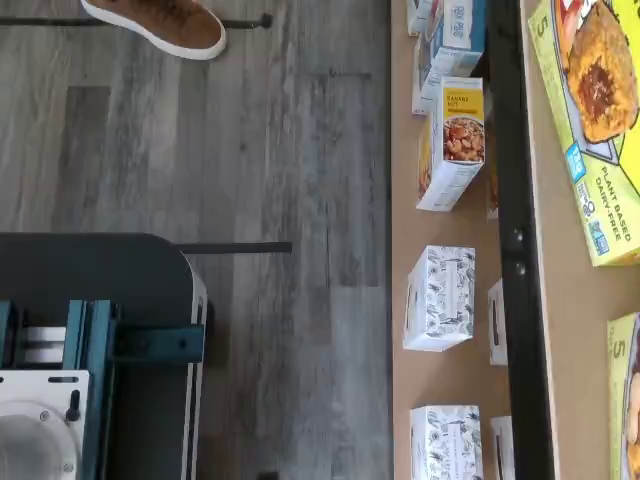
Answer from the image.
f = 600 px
1. Tell me the distance between point column 326, row 22 and the brown shoe @ column 160, row 26.
roughly 31.1 cm
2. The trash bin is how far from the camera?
I can't see the trash bin here.
